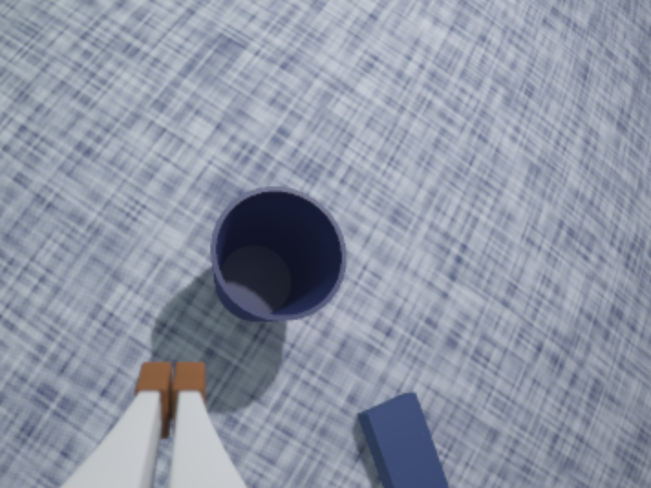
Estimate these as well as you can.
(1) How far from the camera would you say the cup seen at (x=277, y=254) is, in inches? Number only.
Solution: 15.8
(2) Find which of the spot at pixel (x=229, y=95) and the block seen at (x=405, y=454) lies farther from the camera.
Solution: spot at pixel (x=229, y=95)
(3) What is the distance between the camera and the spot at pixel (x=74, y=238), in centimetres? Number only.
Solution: 36.6
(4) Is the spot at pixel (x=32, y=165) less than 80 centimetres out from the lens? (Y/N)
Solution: Y.
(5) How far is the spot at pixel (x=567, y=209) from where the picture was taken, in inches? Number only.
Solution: 19.7
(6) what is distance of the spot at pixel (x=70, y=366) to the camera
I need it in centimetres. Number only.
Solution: 34.3
